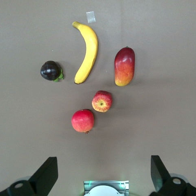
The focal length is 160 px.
1. Determine the physical width of the mango at (124, 66).
Approx. 0.061m.
2. So how long's the mango at (124, 66)?
Approx. 0.115m.
3. distance from camera to the mango at (124, 66)?
Approx. 0.471m.
